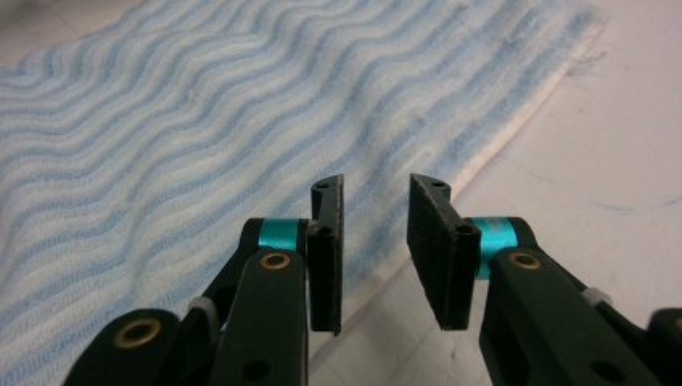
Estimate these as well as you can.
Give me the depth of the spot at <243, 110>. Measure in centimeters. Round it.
I'd say 18 cm.
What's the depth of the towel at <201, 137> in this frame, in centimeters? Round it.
I'd say 18 cm.
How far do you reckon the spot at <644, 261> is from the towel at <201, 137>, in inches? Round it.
Looks like 8 in.
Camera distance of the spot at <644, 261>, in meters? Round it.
It's roughly 0.12 m from the lens.
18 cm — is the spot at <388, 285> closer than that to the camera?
Yes.
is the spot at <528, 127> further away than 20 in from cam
No.
